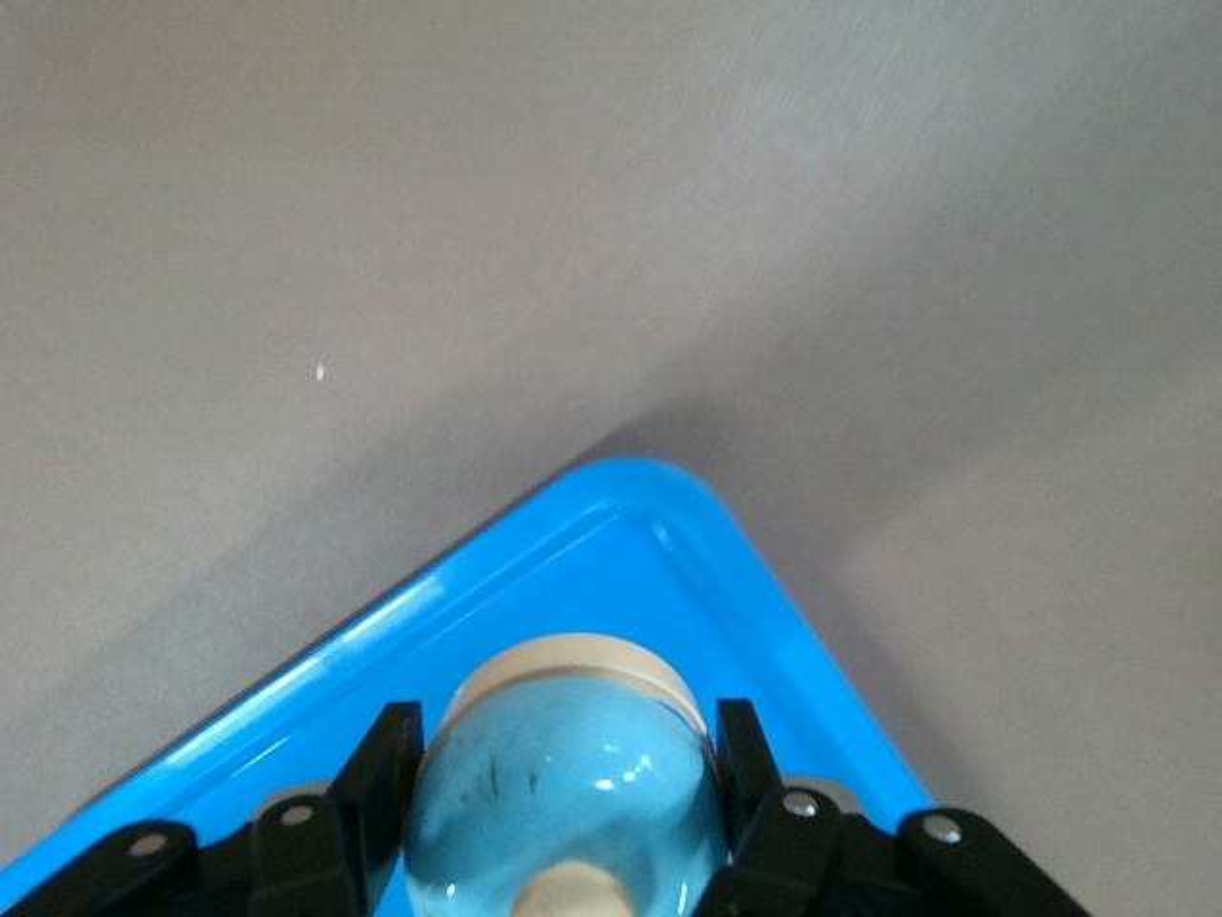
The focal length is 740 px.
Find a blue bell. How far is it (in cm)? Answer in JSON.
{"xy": [568, 791], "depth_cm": 11.9}
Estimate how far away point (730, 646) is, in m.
0.259
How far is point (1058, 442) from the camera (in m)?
0.250
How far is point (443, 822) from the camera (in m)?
0.121
